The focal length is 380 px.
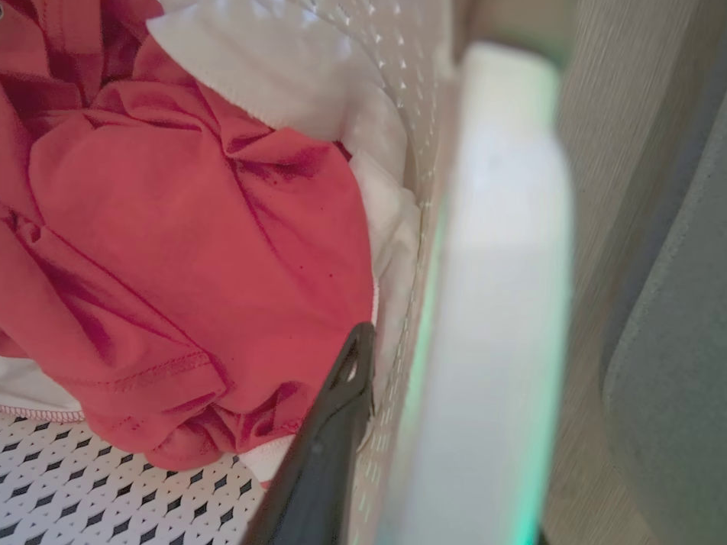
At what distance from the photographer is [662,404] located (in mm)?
179

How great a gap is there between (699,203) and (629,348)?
9.1 centimetres

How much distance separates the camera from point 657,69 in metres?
0.269

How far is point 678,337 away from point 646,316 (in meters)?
0.027

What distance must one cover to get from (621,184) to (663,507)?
23.9 cm

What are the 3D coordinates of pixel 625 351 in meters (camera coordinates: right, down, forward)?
(0.158, 0.048, 0.215)

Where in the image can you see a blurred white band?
[492, 301]

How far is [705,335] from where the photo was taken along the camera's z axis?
0.545 ft

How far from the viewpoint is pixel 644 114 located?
281 millimetres

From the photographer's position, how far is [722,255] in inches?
6.66

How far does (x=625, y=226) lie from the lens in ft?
0.974

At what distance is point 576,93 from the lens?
0.291 m

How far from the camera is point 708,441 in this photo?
0.150 m

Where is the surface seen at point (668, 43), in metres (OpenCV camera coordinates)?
(0.233, -0.176, 0.263)

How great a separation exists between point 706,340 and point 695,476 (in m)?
0.062
